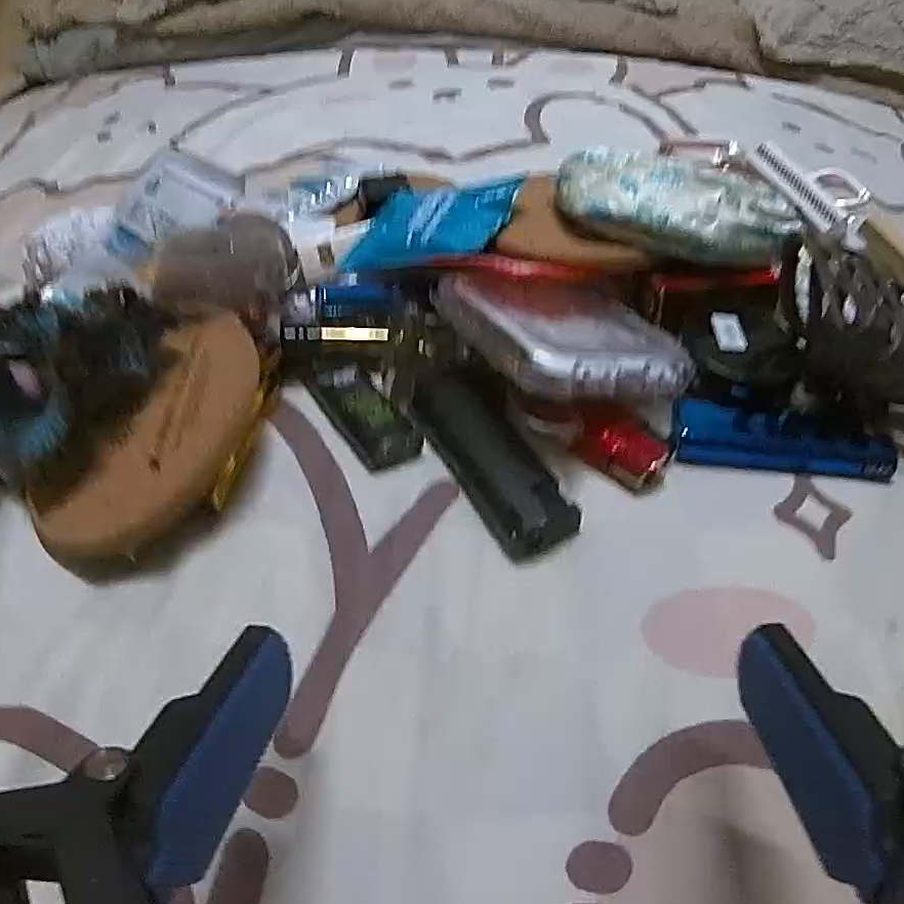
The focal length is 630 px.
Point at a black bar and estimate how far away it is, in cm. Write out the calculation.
Pixel: (496, 468)
Edges: (460, 486), (522, 440)
Span in pixels = sqrt((522 - 460)^2 + (486 - 440)^2) = 77 px
Actual span: about 2.3 cm
Depth = focal length * actual span / span in pixels = 630 * 2.3 / 77 = 18.8 cm
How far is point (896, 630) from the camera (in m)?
0.15
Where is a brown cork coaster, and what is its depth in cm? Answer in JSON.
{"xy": [148, 448], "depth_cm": 16.6}
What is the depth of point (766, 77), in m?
0.60
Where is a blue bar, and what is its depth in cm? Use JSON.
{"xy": [783, 450], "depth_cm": 19.3}
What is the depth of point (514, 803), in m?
0.13
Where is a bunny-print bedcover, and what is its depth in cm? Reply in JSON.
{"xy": [476, 684], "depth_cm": 14.6}
